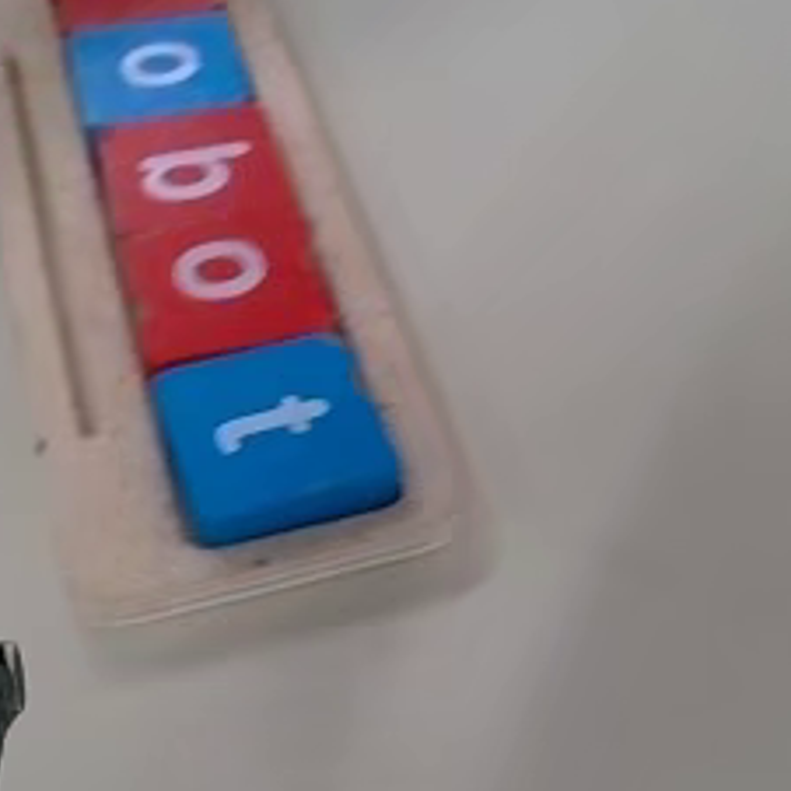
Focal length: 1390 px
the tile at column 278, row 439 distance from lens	21.8 cm
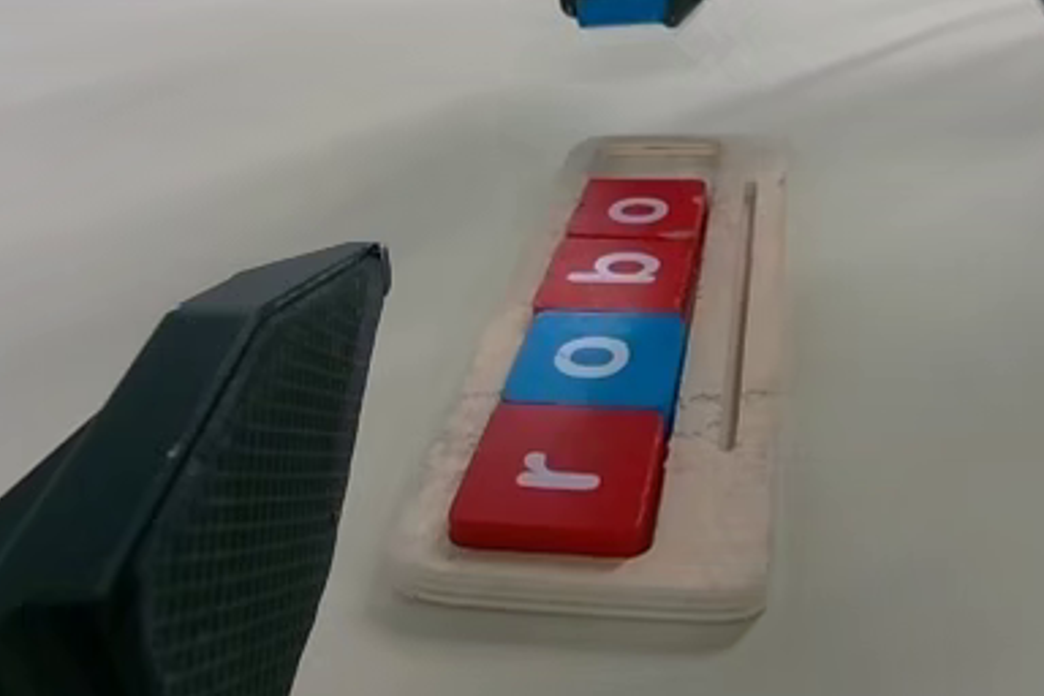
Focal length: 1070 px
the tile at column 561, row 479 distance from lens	17.0 cm
